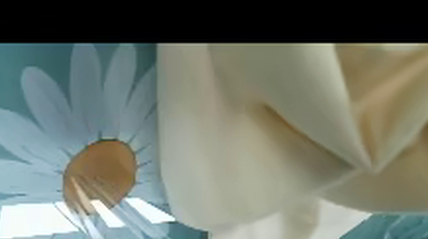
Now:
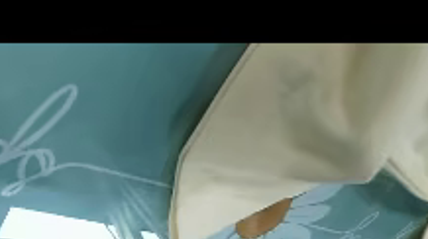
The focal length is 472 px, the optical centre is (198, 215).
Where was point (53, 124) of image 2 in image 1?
out of view
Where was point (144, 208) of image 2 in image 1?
out of view
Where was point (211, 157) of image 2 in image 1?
out of view
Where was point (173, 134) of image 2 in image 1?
out of view
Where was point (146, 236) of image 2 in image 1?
out of view
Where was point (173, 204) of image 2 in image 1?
out of view
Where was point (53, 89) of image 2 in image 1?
out of view
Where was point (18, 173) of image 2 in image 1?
out of view
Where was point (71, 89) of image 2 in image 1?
out of view
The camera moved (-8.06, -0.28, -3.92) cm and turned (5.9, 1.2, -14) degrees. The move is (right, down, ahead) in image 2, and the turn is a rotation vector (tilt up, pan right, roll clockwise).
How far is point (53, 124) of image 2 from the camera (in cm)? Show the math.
Same point in image 1: out of view, so can't triangulate
Depth by eye ≈ 15.7 cm
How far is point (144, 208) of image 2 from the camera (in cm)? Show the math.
Same point in image 1: out of view, so can't triangulate
Depth by eye ≈ 20.2 cm
